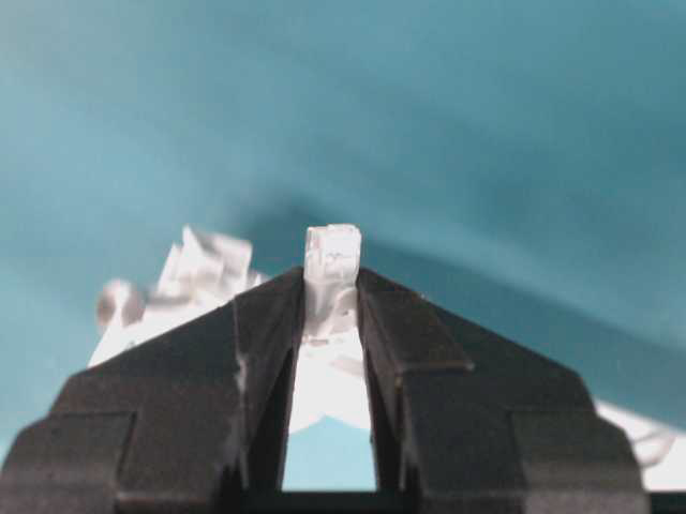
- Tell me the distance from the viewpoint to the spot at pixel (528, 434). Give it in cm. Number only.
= 7.3
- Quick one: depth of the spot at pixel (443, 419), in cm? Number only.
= 7.6
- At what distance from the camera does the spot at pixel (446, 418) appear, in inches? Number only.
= 3.0
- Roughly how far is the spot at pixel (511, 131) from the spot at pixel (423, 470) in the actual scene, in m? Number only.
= 0.168
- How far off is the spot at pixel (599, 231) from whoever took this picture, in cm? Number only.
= 21.2
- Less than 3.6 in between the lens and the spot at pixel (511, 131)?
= No
